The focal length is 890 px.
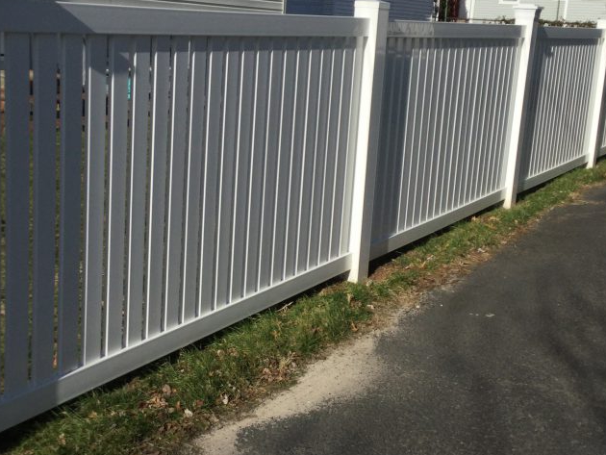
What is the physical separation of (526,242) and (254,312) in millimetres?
3095

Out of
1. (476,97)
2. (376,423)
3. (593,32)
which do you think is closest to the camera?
(376,423)

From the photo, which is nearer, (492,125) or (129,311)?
(129,311)

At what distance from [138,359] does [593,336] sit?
2.62m

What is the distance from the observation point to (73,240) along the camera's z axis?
3406mm

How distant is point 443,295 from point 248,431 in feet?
7.32

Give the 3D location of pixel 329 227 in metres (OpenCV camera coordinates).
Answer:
(0.15, 0.00, 5.25)

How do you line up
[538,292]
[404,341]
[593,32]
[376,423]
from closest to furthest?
[376,423] → [404,341] → [538,292] → [593,32]

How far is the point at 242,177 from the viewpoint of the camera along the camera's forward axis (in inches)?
170

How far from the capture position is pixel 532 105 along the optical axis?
8048mm

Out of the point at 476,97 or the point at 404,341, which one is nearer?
the point at 404,341

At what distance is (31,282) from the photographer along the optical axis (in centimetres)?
332

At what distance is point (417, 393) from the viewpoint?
420 centimetres

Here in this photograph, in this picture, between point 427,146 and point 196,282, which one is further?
point 427,146

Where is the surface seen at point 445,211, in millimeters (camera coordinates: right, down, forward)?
(1094, -127, 6885)

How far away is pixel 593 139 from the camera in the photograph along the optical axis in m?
10.2

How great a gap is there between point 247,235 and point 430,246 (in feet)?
8.10

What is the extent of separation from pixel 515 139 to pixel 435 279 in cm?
231

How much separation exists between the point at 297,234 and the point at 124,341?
1.39 m

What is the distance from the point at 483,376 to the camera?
4430 mm

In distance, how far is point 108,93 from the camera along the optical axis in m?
3.41

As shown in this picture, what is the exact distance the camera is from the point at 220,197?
4.19m

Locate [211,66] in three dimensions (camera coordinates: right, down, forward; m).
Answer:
(-0.41, -0.72, 3.95)
